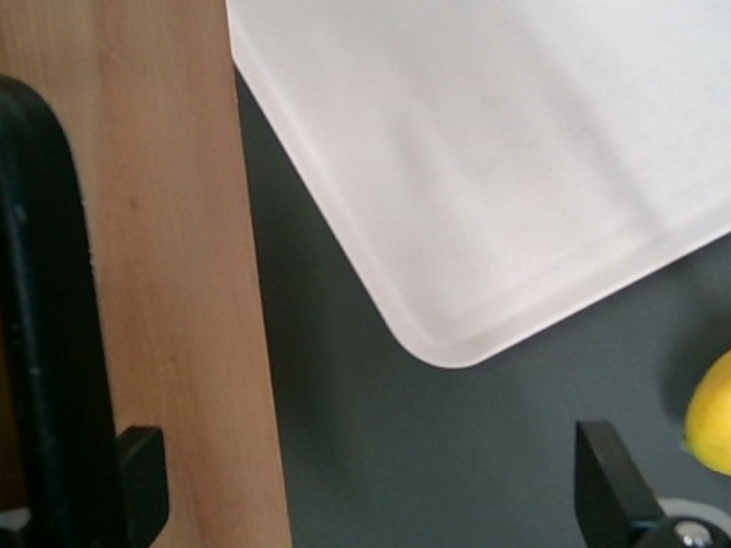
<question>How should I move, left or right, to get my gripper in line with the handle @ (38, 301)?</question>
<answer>Left.</answer>
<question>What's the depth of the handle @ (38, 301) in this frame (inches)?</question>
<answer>About 3.8 inches.</answer>
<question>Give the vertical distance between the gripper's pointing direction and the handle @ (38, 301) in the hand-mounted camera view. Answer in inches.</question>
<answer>1.8 inches up.</answer>
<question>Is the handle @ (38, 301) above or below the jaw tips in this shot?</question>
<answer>Above.</answer>
